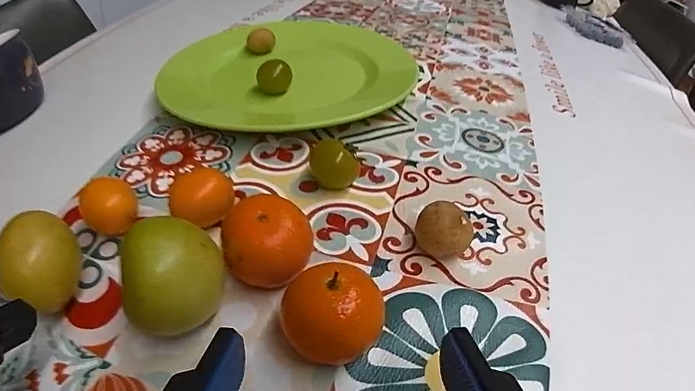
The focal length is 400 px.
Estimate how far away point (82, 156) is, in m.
0.26
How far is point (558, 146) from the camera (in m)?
0.28
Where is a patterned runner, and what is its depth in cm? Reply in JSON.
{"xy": [466, 142], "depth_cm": 27.4}
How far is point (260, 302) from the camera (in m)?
0.18
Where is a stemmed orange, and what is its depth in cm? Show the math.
Position in the image: (332, 313)
Opposite edges: (279, 313), (384, 313)
Size in pixels = 384 − 279 = 105 px
Real size ≈ 4.0 cm
Depth = focal length × real size / size in pixels = 400 × 4.0 / 105 = 15.2 cm
